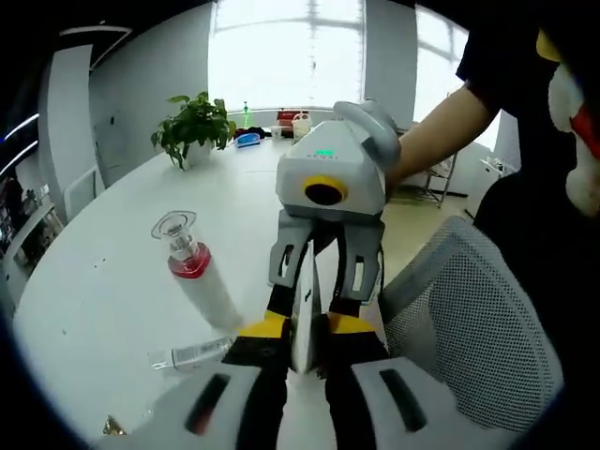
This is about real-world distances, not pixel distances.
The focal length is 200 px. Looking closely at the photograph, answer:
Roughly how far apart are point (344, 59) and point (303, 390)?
2562 mm

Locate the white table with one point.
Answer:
(103, 280)

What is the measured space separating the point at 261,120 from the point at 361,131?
7.497 ft

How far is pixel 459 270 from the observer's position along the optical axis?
0.180 m

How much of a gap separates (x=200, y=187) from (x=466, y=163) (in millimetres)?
3265

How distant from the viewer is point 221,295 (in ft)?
0.637

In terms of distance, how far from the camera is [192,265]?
15.3 cm

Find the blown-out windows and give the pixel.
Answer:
(290, 51)

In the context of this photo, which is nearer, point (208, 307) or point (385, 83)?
point (208, 307)

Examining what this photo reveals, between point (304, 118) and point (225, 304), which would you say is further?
point (304, 118)

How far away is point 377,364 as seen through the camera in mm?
53

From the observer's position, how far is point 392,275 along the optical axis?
1309mm

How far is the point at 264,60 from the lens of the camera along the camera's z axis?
1623mm

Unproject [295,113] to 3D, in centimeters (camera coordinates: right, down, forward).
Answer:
(-5.7, -73.3, 116.9)

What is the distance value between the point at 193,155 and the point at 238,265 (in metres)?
0.663

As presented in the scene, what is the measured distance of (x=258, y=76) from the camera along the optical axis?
1.740 m

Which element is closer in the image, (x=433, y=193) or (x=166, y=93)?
(x=166, y=93)

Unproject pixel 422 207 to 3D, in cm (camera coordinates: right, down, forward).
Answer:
(143.2, -20.5, 209.9)

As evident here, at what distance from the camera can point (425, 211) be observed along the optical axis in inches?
79.96
